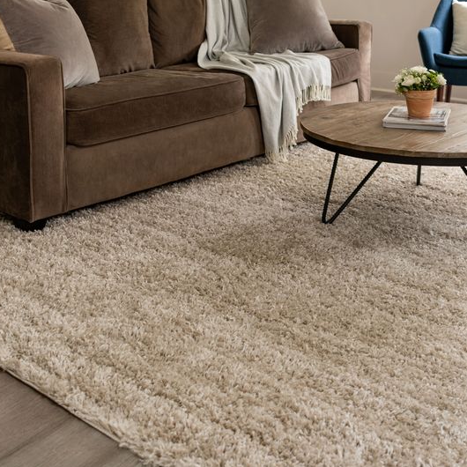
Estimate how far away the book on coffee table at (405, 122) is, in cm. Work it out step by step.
Endpoints: (383, 118), (448, 119)
True size ≈ 23.7 cm
Apparent size = √((448 - 383)² + (119 - 118)²) = 65 px
Focal length ≈ 810 px
Distance from the camera = focal length × true size / apparent size = 810 × 23.7 / 65 = 295.3 cm
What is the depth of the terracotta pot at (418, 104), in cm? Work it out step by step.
Endpoints: (403, 94), (436, 94)
True size ≈ 12.1 cm
Apparent size = 436 - 403 = 33 px
Distance from the camera = focal length × true size / apparent size = 810 × 12.1 / 33 = 297.0 cm
